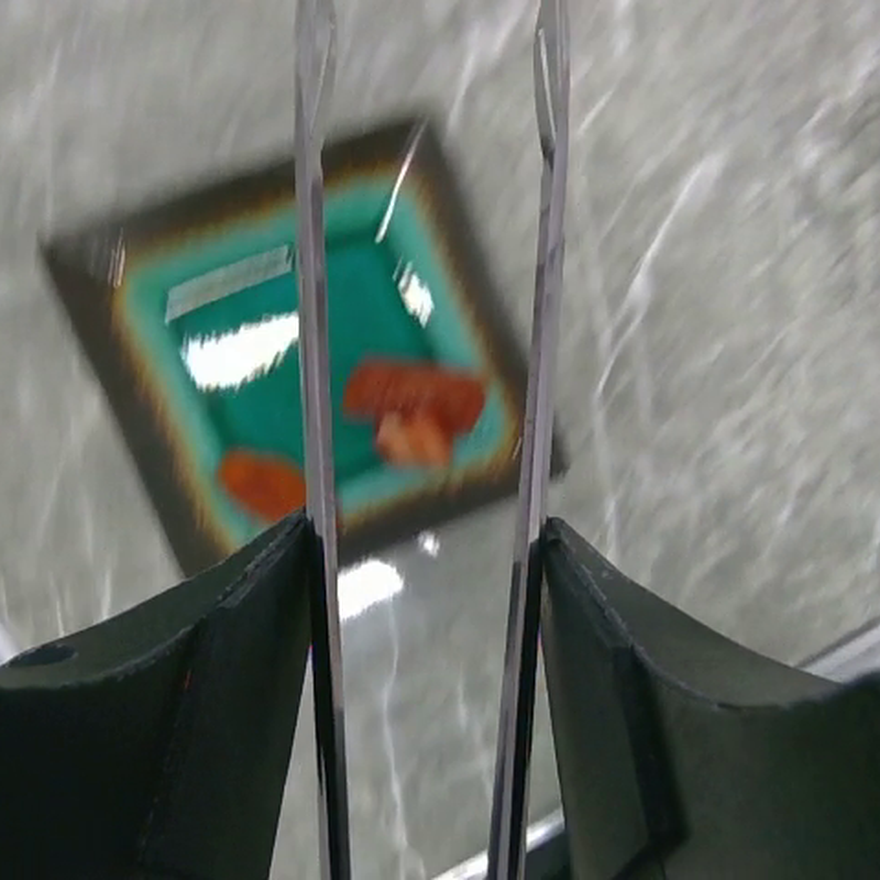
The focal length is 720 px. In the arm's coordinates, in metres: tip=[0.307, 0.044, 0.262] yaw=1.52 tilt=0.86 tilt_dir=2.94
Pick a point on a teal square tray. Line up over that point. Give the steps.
Teal square tray: pixel (149, 312)
Where the gripper would land: (372, 462)
Error right in the picture ≈ -0.112 m
Error up in the picture ≈ 0.074 m
Picture right, in the arm's axes = (cos(yaw), sin(yaw)) = (cos(1.52), sin(1.52)) = (0.051, 0.999)
Picture up, in the arm's axes = (-sin(yaw), cos(yaw)) = (-0.999, 0.051)
Move = error right × picture right + error up × picture up = -0.112 × (0.051, 0.999) + 0.074 × (-0.999, 0.051) = (-0.080, -0.108) m
New position = tip + move = (0.307, 0.044) + (-0.080, -0.108) = (0.227, -0.064) m
Distance to move = √((-0.080)² + (-0.108)²) = 0.134 m
Lined up before moving (within 0.02 m)? 0.134 ≥ 0.02, so no
